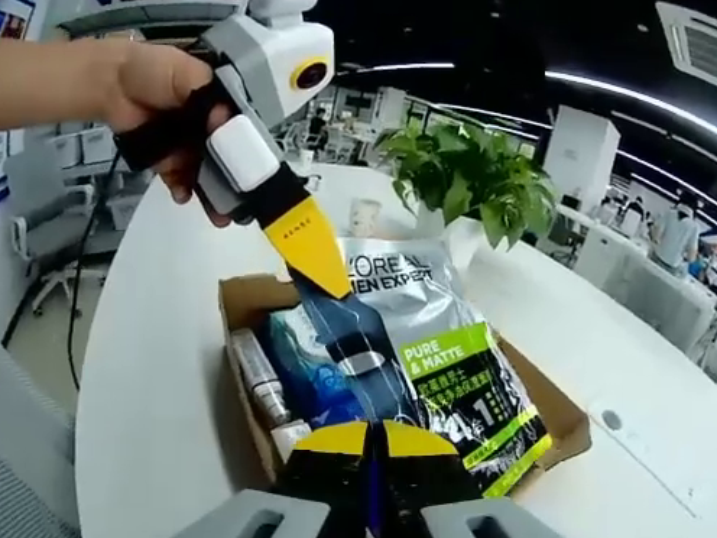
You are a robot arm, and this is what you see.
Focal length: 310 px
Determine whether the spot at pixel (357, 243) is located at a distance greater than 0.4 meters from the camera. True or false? false
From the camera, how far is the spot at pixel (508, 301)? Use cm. 55.5 centimeters
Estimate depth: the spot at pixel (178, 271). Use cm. 43.9 centimeters
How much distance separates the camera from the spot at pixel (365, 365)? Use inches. 5.3 inches
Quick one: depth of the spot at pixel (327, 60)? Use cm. 15.5 centimeters
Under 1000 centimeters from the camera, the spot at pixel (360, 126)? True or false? true
